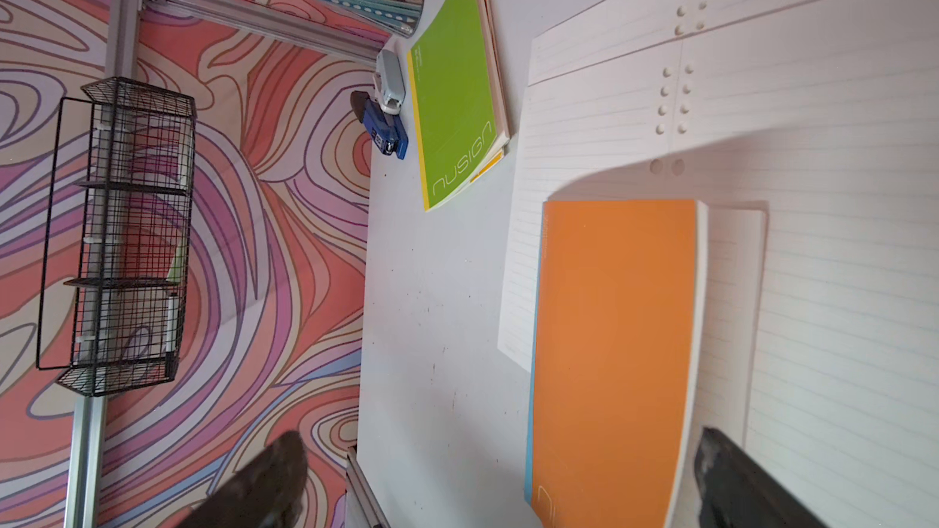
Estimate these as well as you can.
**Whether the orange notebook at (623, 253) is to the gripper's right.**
yes

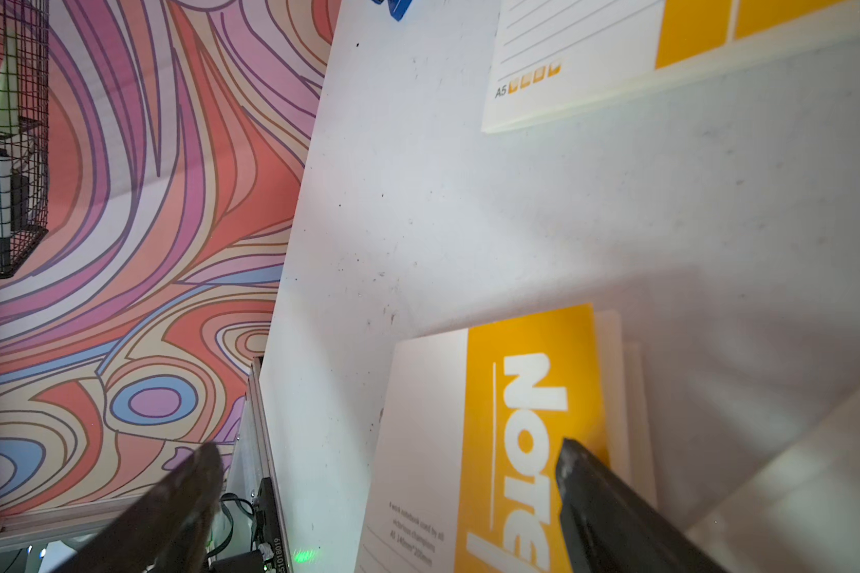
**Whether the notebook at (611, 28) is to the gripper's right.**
yes

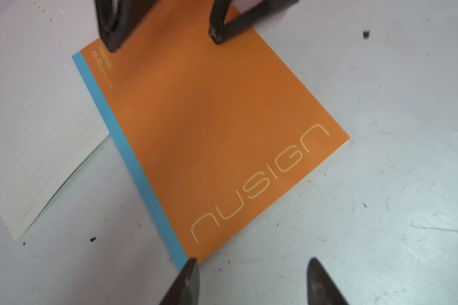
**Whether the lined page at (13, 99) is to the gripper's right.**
no

